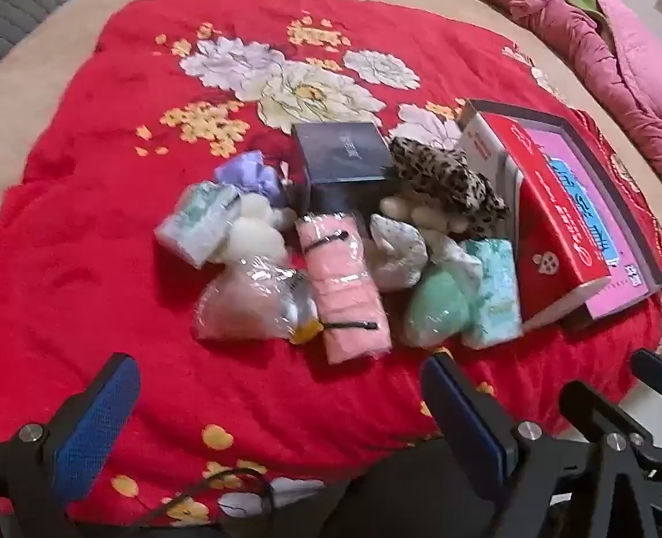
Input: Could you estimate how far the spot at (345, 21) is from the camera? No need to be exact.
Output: Approx. 510 mm.
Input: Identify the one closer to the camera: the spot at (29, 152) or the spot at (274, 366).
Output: The spot at (274, 366).
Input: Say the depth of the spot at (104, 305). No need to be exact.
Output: Approx. 218 mm.
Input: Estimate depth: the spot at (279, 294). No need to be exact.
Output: Approx. 224 mm.
